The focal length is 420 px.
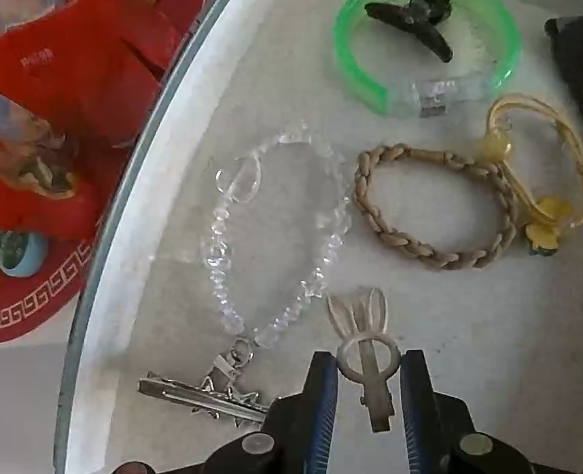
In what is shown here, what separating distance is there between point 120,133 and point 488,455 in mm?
413

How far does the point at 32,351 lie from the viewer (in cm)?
44.3

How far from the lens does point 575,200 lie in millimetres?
136

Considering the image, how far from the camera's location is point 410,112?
0.15m

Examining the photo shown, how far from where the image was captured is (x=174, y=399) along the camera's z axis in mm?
151

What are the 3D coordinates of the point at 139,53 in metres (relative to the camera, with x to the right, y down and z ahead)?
(-0.156, -0.178, 0.367)

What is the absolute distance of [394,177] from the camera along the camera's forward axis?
0.15 m

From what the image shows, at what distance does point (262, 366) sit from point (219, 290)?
3.4 centimetres

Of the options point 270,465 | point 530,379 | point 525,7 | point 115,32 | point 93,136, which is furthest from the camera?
point 93,136

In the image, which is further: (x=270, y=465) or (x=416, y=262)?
(x=416, y=262)

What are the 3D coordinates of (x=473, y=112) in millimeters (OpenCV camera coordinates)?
(71, -51, 150)

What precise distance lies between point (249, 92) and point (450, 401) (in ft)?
0.48

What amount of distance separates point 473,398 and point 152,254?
14.0 centimetres

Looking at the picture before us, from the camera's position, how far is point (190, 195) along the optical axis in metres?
0.17

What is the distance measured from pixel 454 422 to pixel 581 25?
0.10 m

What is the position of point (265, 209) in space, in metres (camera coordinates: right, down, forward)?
(-0.010, -0.011, 0.163)

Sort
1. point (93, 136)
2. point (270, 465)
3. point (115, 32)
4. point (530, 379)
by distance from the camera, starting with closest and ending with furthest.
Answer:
point (270, 465), point (530, 379), point (115, 32), point (93, 136)

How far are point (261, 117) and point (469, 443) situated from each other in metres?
0.14

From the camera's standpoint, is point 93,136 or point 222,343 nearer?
point 222,343

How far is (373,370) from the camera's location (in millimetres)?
115

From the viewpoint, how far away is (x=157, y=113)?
150mm

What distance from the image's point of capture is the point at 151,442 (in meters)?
0.16

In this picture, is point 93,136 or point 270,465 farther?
point 93,136
